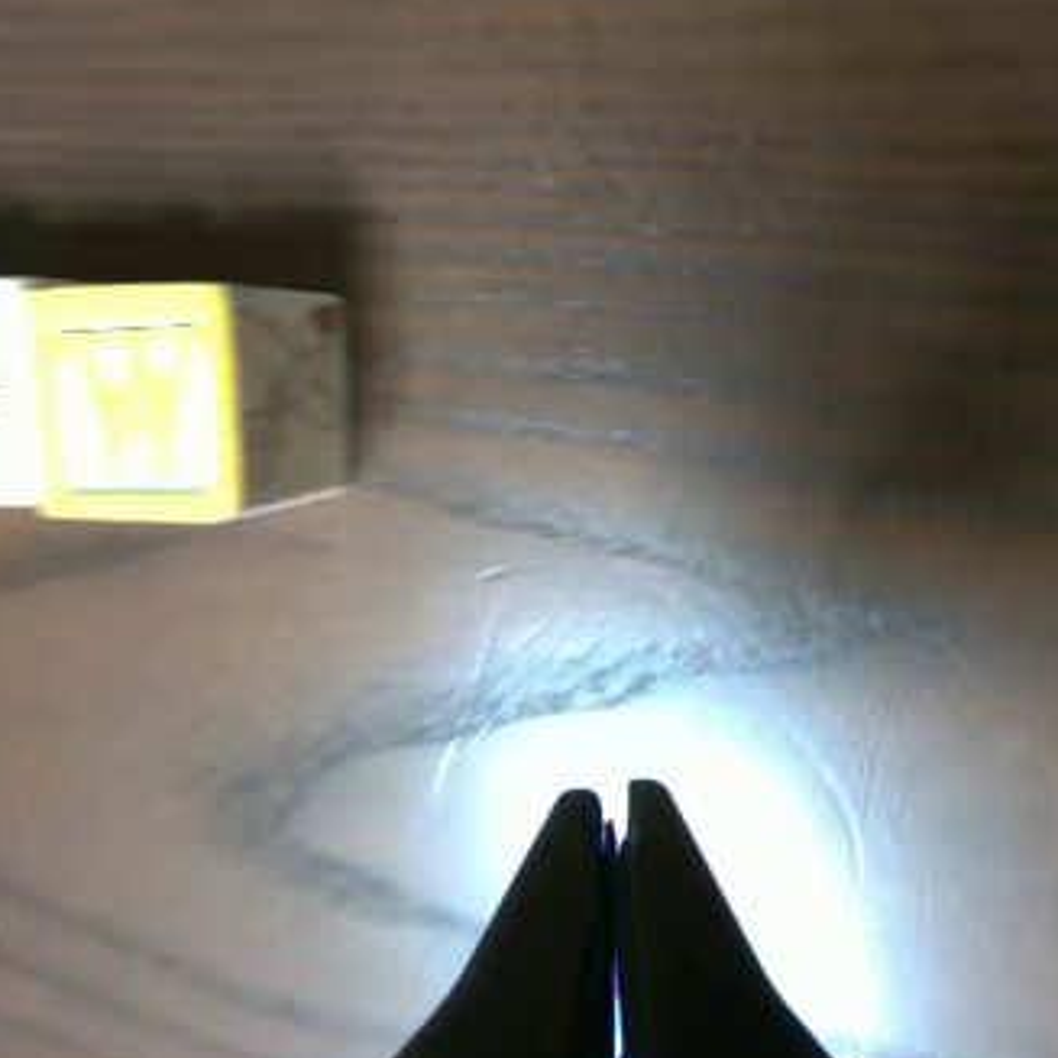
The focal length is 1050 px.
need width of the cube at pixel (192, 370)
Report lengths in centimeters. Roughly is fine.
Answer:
4 centimeters
